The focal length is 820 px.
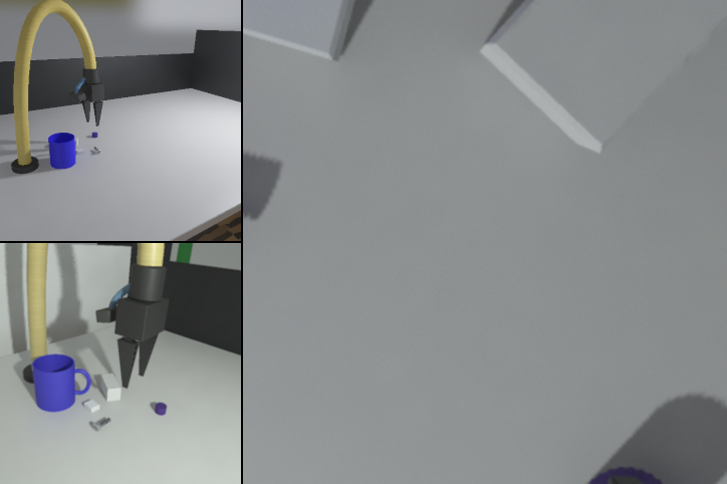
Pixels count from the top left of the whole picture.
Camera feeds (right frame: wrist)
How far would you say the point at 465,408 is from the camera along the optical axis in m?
0.22

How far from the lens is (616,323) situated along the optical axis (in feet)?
0.70

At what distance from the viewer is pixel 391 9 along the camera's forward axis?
0.649 feet

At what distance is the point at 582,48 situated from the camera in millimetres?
167
